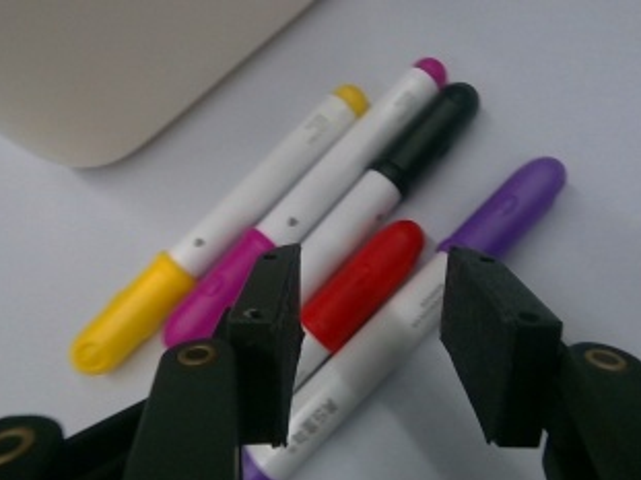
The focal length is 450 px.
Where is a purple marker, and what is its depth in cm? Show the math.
Pixel: (374, 353)
Endpoints: (382, 307), (418, 342)
Apparent size = √((418 − 382)² + (342 − 307)²) = 50 px
Actual size ≈ 1.4 cm
Depth = focal length × actual size / apparent size = 450 × 1.4 / 50 = 12.6 cm
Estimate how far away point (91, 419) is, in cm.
15.1
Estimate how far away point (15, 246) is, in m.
0.181
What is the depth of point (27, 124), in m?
0.148
